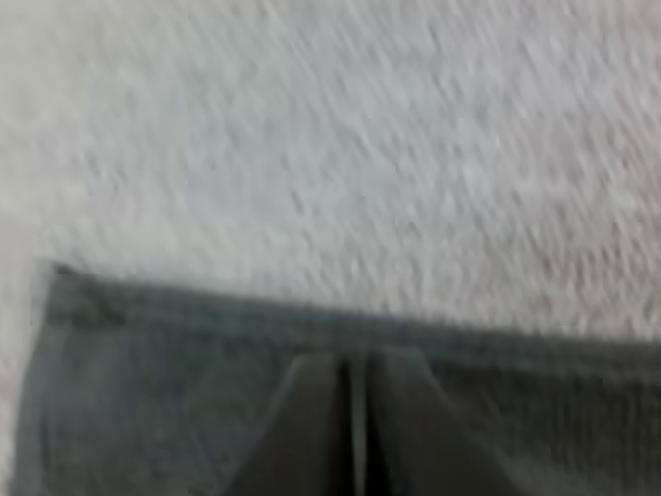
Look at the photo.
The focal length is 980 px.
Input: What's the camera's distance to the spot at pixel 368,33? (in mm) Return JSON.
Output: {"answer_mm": 193}
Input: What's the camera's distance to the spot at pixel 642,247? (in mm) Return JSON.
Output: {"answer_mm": 166}
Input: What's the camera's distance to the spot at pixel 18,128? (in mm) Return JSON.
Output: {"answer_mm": 226}
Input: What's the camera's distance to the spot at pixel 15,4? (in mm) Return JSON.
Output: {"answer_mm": 234}
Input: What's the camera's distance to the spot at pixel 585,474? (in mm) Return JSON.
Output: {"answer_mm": 176}
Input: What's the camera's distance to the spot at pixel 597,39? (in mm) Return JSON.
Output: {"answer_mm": 174}
